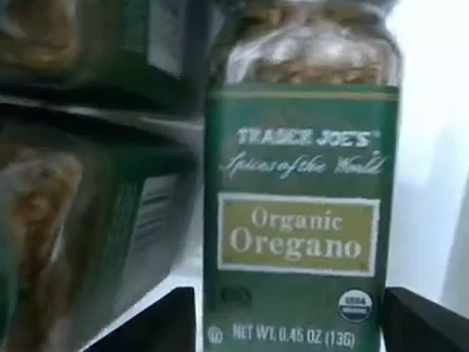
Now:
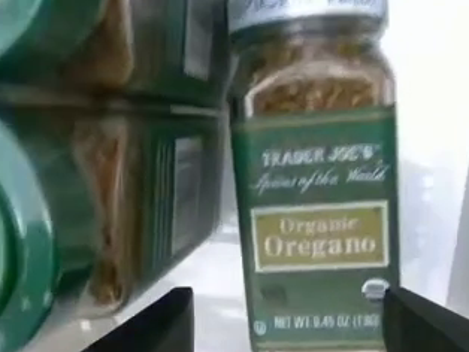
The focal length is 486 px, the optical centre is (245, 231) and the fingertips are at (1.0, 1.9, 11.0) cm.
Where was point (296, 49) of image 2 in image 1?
[290, 10]
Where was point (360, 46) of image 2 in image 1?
[365, 17]
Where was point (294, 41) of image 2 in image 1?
out of view
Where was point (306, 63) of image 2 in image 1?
[300, 27]
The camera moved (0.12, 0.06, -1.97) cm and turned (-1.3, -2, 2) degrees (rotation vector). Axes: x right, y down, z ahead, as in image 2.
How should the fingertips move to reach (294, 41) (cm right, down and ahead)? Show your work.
Match in image 1: out of view, so can't triangulate
Estimated depth ≈ 11.6 cm
Right of the camera = (x - centre x) * depth / focal length = (294 - 245) * 11.6 / 486 = 1.2 cm
Down from the camera = (y - centre y) * depth / focal length = (41 - 231) * 11.6 / 486 = -4.5 cm
Offset = (right, down, depth) - fingertips = (1.2, -4.5, 11.6) - (1.0, 1.9, 11.0) = (0.2, -6.4, 0.6) cm
Between the fingers? no
